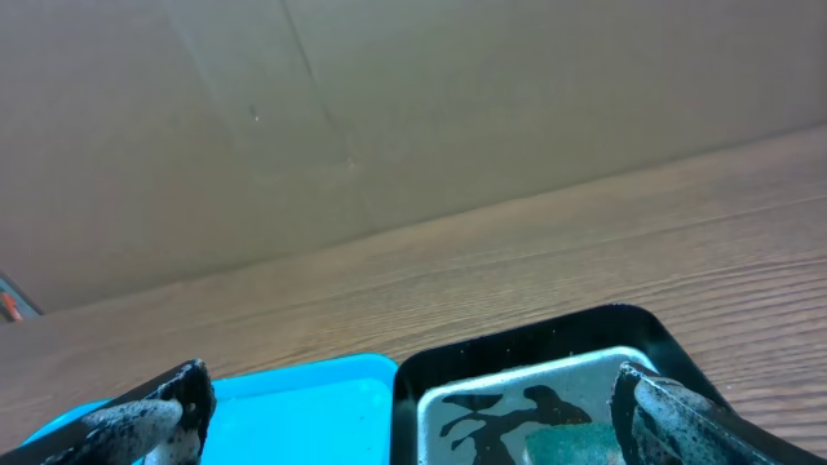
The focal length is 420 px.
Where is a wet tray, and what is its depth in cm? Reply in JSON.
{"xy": [498, 386], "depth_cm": 31.5}
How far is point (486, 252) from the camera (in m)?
0.509
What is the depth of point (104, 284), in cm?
78.9
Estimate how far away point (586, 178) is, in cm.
59.1
